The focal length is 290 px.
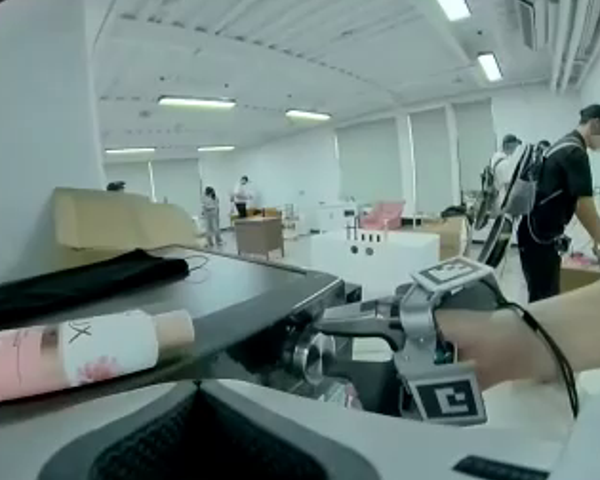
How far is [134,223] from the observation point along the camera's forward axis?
921 millimetres

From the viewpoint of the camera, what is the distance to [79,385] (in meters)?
0.154

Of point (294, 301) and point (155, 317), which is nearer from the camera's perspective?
point (155, 317)

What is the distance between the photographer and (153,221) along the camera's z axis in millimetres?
991

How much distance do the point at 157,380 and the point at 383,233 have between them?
11.353 feet

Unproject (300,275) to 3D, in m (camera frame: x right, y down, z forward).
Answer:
(0.001, 0.053, 0.441)

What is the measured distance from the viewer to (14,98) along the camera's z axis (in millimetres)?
844

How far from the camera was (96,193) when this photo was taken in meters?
1.185

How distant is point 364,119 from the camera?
18.481ft

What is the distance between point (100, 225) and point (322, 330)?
87.2cm

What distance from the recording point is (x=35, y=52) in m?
0.889

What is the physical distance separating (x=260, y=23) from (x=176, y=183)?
11.888ft

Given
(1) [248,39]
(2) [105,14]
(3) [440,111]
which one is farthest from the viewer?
(3) [440,111]

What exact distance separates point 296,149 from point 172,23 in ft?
12.237

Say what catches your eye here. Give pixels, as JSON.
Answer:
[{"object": "person", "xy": [566, 200]}]

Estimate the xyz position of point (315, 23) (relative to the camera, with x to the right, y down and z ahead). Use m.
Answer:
(0.294, -2.117, 2.585)

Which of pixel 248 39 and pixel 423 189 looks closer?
pixel 248 39

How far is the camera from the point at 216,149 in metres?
5.458
